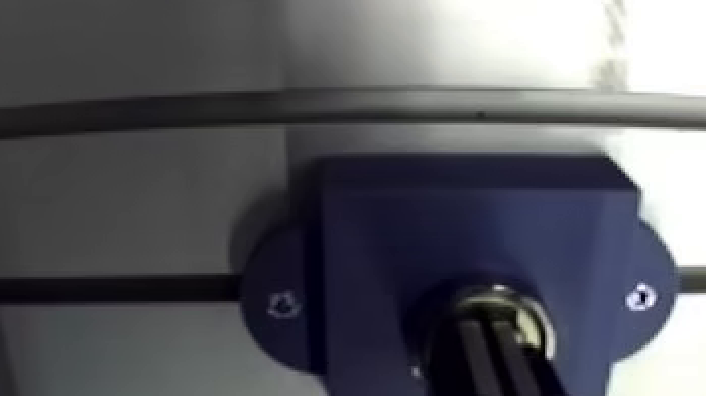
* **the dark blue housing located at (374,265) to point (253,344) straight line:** 2.2 inches
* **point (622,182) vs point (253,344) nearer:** Point (622,182)
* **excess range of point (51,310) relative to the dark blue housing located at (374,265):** 1.3 inches
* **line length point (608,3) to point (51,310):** 6.8 inches
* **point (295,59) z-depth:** 7.2 inches
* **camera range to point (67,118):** 7.6 inches
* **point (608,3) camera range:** 7.1 inches
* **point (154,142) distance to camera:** 7.6 inches
